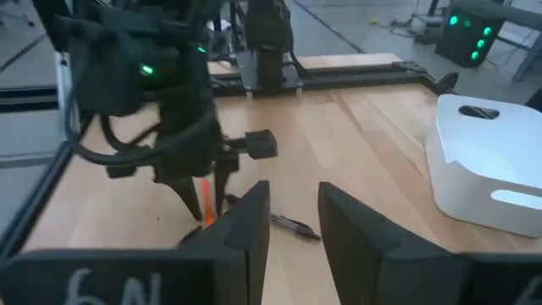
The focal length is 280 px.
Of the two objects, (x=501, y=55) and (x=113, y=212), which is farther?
(x=501, y=55)

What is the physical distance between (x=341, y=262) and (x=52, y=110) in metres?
0.62

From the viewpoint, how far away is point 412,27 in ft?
12.36

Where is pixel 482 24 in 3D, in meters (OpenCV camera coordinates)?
(2.155, -1.286, 2.795)

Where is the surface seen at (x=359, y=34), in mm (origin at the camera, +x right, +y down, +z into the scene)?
(1200, -1584, 3737)

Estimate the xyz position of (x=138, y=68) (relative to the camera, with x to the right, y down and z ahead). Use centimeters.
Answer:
(-9.8, -6.1, 20.3)

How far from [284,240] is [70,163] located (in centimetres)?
34.6

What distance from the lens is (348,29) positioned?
153.63 inches

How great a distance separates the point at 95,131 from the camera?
1.579 feet

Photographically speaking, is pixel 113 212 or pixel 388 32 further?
pixel 388 32

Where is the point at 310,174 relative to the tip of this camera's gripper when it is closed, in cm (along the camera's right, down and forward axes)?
(4.7, 1.6, 29.8)

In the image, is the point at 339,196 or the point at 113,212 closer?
the point at 339,196

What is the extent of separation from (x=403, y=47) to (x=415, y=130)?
3.39 m

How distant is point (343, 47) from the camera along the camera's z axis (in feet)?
10.87

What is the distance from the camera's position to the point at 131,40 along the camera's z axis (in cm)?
20.6

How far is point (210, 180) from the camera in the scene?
0.39 m

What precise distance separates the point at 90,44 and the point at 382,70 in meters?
0.63

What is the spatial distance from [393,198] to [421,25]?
168.51 inches

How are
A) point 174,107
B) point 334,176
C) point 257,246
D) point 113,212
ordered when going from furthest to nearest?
point 334,176 → point 113,212 → point 174,107 → point 257,246

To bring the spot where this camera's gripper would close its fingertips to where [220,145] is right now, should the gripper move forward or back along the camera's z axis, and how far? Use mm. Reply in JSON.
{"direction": "forward", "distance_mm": 150}

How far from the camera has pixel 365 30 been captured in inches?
151.41

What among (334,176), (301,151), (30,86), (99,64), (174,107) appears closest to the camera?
(99,64)

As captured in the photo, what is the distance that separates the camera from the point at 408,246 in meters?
0.06

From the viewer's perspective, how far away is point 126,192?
37.4 cm

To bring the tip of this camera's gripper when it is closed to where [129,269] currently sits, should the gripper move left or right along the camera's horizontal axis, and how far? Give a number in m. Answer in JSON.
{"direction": "left", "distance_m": 0.028}

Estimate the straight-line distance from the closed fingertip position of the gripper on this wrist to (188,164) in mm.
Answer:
163

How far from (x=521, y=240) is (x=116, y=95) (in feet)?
1.49
